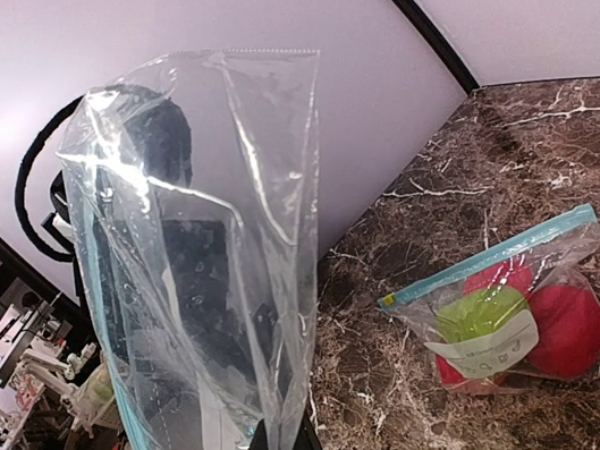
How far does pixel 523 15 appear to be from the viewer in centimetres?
55.6

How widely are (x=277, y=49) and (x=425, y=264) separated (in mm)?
517

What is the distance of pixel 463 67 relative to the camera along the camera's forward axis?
831 millimetres

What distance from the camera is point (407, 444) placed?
0.35 meters

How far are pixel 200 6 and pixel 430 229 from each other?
0.61 meters

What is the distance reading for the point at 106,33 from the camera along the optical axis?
644 millimetres

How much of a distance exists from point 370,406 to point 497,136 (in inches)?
19.59

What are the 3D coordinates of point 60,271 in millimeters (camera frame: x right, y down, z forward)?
(-502, 95, 706)

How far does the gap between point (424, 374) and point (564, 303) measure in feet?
0.69

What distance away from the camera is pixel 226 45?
0.71 meters

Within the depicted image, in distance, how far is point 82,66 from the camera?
2.114ft

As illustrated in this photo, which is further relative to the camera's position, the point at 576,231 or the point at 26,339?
the point at 26,339

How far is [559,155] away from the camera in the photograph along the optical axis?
0.46 m

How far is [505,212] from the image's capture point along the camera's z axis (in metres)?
0.48

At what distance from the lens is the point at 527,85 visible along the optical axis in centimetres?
64.4

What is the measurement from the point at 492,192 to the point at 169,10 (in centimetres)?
68.0

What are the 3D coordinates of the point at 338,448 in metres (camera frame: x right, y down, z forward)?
(0.049, 0.263, 0.407)

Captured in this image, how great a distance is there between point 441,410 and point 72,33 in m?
0.88

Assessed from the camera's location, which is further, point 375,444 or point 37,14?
point 37,14

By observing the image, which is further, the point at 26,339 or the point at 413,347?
the point at 26,339

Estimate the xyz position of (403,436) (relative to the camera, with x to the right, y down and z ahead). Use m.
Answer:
(0.111, 0.221, 0.358)

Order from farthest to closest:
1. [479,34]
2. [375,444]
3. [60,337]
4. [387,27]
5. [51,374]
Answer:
[51,374], [60,337], [387,27], [479,34], [375,444]

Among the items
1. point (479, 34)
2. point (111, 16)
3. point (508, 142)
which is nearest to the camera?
point (508, 142)
